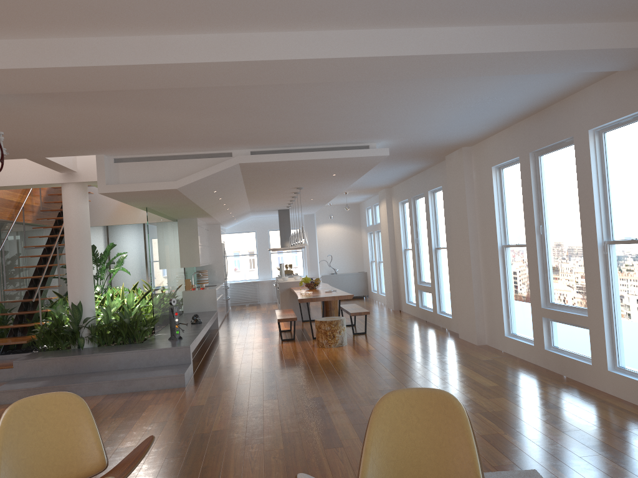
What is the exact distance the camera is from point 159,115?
15.7 ft

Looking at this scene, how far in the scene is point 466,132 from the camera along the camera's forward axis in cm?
651

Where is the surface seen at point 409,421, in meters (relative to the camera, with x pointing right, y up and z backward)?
(0.43, -0.86, -2.60)

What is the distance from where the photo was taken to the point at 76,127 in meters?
5.02

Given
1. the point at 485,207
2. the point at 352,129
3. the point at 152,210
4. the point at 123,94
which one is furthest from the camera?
the point at 152,210

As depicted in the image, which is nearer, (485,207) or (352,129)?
(352,129)

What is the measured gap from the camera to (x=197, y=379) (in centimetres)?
658

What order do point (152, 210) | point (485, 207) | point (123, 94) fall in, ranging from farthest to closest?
point (152, 210)
point (485, 207)
point (123, 94)

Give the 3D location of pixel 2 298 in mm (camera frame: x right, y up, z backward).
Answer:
(-5011, -941, -8738)

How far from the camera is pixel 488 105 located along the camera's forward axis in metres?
5.28

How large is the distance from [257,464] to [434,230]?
21.3ft

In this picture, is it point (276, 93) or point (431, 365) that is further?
point (431, 365)

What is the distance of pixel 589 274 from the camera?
16.5ft

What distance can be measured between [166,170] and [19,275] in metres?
4.52

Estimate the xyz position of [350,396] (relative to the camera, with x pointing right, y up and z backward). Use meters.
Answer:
(0.31, -1.53, -5.36)

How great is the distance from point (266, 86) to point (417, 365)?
153 inches

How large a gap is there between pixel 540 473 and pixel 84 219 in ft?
20.7

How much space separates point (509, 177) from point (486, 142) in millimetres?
606

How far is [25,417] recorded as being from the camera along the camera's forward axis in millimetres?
3008

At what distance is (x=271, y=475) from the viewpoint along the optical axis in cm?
359

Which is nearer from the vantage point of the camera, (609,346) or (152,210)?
(609,346)

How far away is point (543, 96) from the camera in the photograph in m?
5.07

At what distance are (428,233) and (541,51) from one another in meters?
6.23
